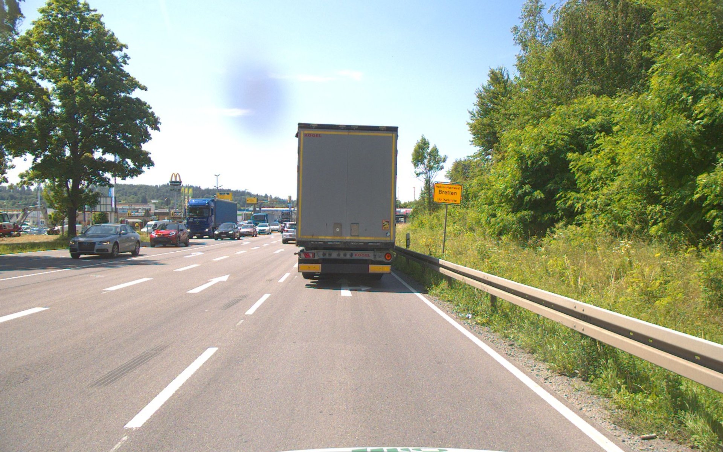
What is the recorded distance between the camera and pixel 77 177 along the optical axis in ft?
146

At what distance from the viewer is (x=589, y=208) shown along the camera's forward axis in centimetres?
1592

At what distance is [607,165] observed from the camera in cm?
1762

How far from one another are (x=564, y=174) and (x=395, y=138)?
7.64 metres

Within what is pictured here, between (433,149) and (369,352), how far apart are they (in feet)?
178

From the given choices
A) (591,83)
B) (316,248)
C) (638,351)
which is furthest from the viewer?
(591,83)

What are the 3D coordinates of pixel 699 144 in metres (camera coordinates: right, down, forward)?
(6.82, -1.52, 12.50)

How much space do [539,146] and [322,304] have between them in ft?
36.0

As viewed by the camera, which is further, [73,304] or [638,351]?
[73,304]

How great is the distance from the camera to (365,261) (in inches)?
630

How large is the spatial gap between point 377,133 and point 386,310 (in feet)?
17.6

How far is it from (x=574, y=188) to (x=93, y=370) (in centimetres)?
1676

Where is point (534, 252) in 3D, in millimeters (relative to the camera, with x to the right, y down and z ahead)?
(4831, 822, 17608)

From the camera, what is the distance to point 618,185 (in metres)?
15.1

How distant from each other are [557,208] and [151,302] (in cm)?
1380

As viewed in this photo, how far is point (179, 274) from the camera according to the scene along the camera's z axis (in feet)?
60.6

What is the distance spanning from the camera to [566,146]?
70.8 feet

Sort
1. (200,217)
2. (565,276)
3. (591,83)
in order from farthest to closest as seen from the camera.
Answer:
1. (200,217)
2. (591,83)
3. (565,276)

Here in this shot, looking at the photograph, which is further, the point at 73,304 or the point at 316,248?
the point at 316,248

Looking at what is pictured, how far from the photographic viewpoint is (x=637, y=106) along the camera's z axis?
13.4 meters

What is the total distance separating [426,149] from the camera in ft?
198

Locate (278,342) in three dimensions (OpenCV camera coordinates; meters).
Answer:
(-1.19, 1.54, 8.14)

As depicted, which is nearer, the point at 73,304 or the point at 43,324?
the point at 43,324
